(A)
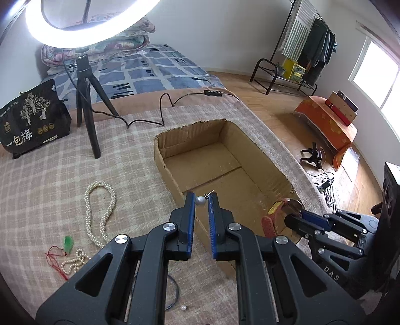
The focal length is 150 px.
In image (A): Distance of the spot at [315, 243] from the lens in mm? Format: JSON {"estimate_mm": 99}
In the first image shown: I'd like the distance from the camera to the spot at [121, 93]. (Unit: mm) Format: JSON {"estimate_mm": 436}
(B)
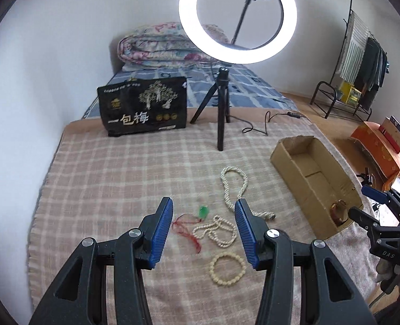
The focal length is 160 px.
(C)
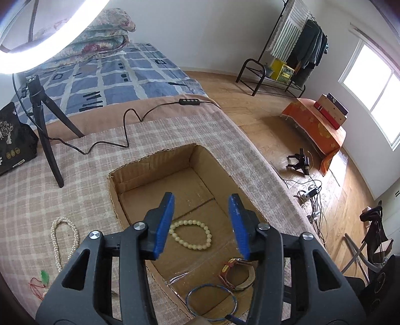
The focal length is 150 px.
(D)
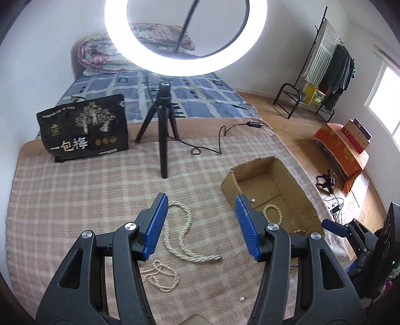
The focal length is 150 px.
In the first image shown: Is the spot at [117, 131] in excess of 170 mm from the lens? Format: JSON {"estimate": true}
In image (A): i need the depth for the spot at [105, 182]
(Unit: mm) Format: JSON {"estimate_mm": 231}
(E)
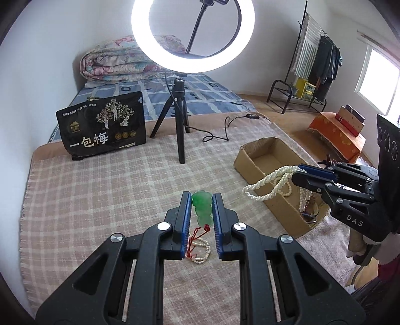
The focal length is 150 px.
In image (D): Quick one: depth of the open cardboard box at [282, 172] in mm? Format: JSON {"estimate_mm": 363}
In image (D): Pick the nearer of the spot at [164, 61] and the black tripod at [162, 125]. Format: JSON {"estimate": "spot at [164, 61]"}
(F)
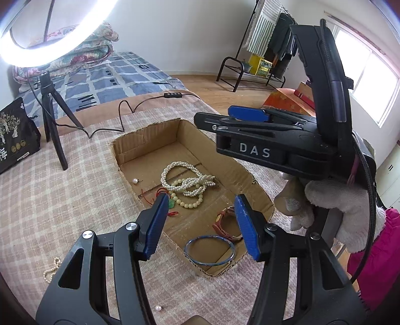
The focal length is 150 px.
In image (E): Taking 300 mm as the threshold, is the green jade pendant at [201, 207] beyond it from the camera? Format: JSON {"estimate": false}
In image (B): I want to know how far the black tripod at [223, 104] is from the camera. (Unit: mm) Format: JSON {"estimate_mm": 369}
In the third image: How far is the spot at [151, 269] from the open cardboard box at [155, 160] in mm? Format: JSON {"estimate_mm": 160}
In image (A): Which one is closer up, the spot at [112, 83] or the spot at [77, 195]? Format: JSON {"estimate": "spot at [77, 195]"}
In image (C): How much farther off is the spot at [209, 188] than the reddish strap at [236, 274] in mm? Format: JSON {"estimate_mm": 91}
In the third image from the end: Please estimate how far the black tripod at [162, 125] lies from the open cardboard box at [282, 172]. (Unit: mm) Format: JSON {"estimate_mm": 316}
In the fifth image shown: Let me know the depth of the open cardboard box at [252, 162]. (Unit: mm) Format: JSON {"estimate_mm": 320}
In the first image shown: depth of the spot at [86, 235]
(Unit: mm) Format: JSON {"estimate_mm": 166}
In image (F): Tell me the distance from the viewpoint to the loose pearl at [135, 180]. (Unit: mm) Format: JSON {"estimate_mm": 253}
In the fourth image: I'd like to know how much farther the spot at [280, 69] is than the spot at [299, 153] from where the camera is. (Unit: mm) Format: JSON {"estimate_mm": 442}
